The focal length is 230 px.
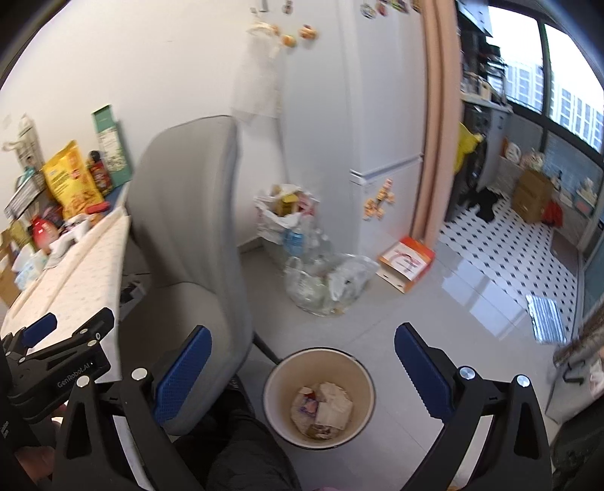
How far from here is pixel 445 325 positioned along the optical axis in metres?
0.908

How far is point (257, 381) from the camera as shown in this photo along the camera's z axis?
0.847m

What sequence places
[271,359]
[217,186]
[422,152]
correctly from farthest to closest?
[422,152]
[271,359]
[217,186]

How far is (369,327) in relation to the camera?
971mm

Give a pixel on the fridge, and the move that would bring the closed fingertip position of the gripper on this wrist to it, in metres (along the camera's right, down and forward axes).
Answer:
[378,113], offset (0.254, -0.523, 0.508)

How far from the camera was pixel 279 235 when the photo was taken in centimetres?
105.9

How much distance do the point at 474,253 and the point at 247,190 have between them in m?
1.431

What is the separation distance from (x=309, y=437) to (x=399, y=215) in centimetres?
100.0

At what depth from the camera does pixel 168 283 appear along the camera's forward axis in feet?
2.237

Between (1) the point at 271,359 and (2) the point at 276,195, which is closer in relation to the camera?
(1) the point at 271,359

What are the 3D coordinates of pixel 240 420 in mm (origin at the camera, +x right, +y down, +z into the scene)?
(-188, 495, 570)

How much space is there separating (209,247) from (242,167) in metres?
0.833

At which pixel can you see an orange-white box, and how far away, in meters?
(406, 264), 1.060 meters

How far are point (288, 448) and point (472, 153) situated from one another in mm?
1822

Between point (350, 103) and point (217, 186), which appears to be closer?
point (217, 186)

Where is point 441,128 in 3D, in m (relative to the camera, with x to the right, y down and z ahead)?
(0.601, -0.565, 0.750)

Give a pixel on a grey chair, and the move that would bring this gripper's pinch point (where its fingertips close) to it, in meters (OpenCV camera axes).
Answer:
[189, 227], offset (-0.290, -0.119, 0.415)

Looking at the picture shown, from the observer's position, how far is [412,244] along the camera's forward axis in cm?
115.1

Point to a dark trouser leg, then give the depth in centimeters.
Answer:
(242,453), 31.1 centimeters

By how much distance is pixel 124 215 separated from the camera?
0.451m

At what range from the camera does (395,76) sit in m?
0.573

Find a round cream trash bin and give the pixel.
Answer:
(321,365)
